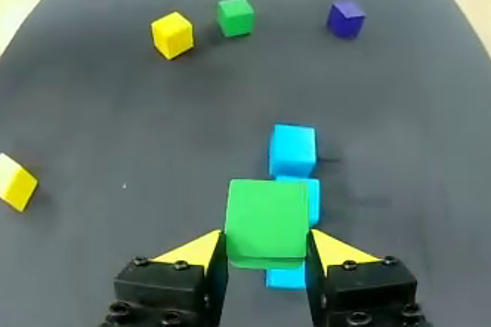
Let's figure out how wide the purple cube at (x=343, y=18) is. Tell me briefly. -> About 4.1 cm across.
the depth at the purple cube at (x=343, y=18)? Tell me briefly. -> 33.5 cm from the camera.
